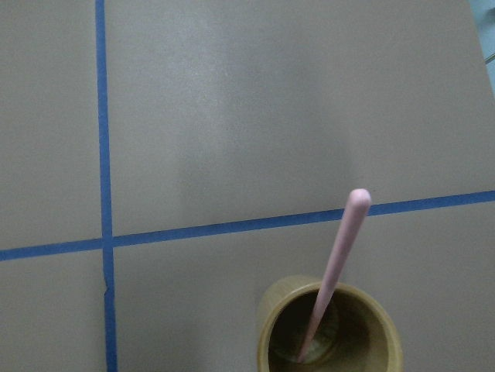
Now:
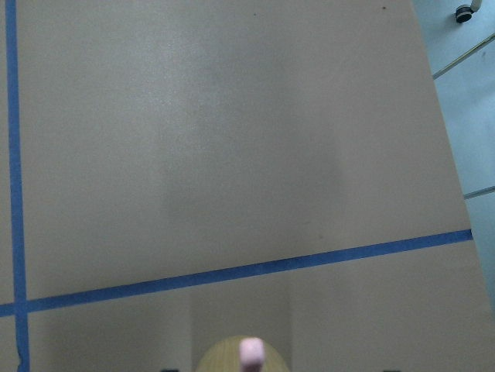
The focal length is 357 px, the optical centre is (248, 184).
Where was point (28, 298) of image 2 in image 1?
[113, 235]
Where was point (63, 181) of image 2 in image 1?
[143, 136]
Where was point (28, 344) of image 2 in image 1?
[113, 274]
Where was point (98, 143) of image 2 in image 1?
[174, 104]
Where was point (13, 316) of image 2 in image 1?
[101, 249]
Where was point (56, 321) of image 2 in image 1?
[137, 255]
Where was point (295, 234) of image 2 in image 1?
[349, 187]
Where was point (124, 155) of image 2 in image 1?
[196, 114]
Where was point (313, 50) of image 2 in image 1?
[367, 24]
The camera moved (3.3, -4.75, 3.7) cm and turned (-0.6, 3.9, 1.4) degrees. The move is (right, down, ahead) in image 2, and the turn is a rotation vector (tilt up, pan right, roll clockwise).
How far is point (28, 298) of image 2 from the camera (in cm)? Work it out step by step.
In image 1: (113, 235)
Lens distortion: small
Without the rotation = (113, 235) rotated by (0.6, -3.9, -1.4) degrees = (86, 236)
Shift in y = 236 - 298 = -62 px
Pixels from centre = 236 - 184 = 52 px
Depth = (focal length * move down - pixels from centre * move ahead) / shift = (357 * (-4.75) - 52 * 3.7) / (-62) = (-1695.75 - 192.4) / (-62) = -1888.15 / (-62) = 30.5 cm
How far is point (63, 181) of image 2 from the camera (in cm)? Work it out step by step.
In image 1: (143, 136)
Lens distortion: small
Without the rotation = (143, 136) rotated by (0.6, -3.9, -1.4) degrees = (115, 134)
Shift in x = 115 - 63 = 52 px
Pixels from centre = 115 - 248 = -133 px
Depth = (focal length * move right - pixels from centre * move ahead) / shift = (357 * 3.3 - (-133) * 3.7) / 52 = (1178.1 - (-492.1)) / 52 = 1670.2 / 52 = 32.1 cm
